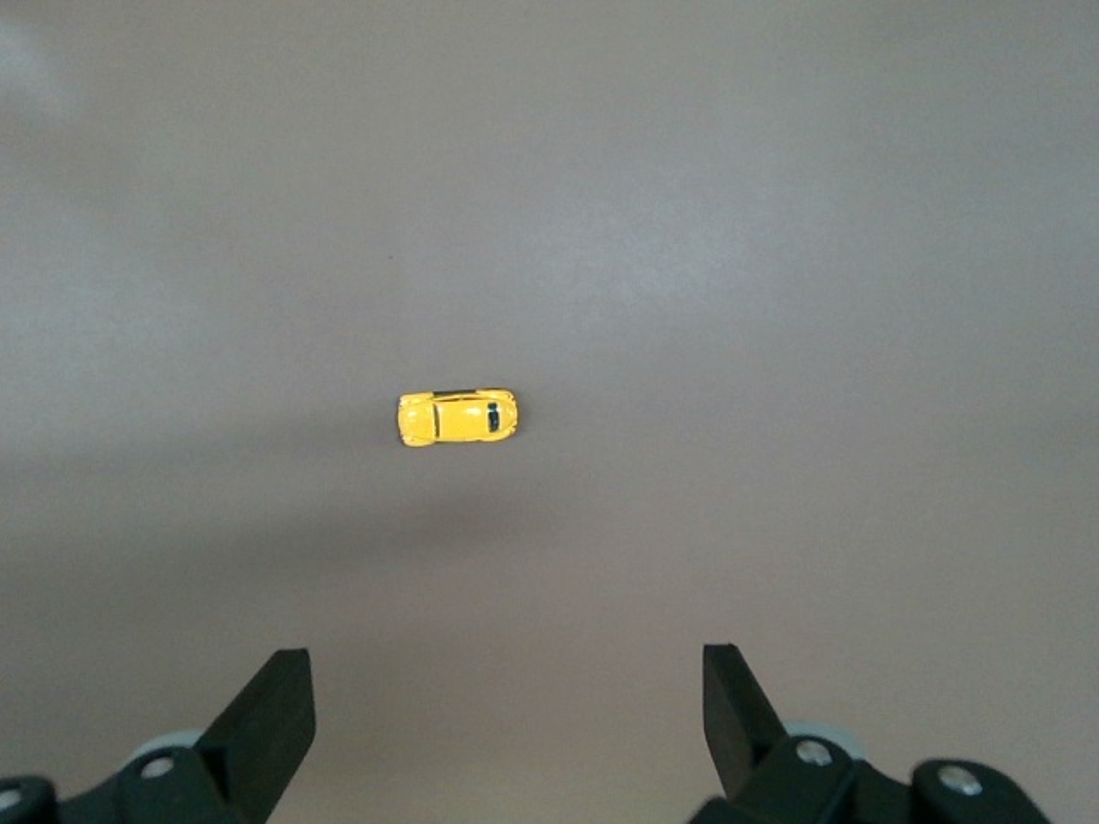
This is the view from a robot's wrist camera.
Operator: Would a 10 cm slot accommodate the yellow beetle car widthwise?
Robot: Yep.
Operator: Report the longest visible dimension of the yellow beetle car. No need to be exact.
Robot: Approx. 10 cm.
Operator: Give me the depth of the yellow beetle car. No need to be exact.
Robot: Approx. 56 cm.
